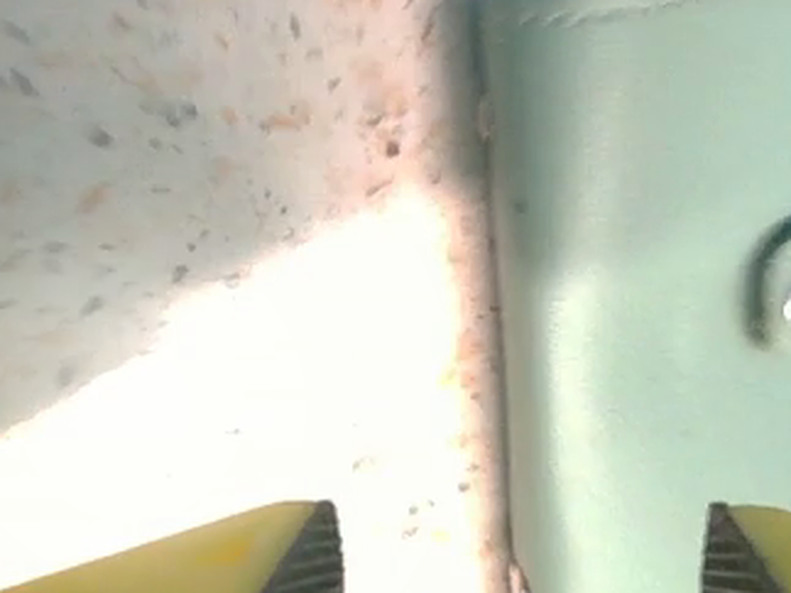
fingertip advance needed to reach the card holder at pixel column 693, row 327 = 46 millimetres
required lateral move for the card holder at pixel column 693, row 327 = Right
